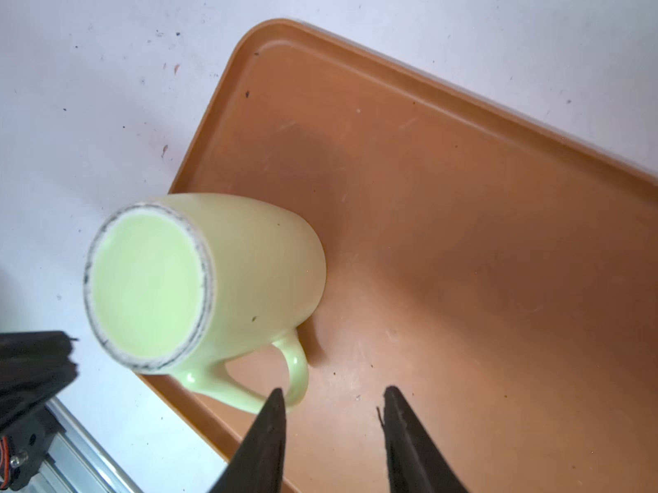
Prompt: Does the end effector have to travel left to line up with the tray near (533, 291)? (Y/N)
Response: N

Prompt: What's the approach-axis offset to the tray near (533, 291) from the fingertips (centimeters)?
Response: 7.2cm

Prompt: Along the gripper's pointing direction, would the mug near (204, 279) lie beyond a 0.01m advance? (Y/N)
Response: Y

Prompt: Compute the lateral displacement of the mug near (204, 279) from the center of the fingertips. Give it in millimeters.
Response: left: 47mm

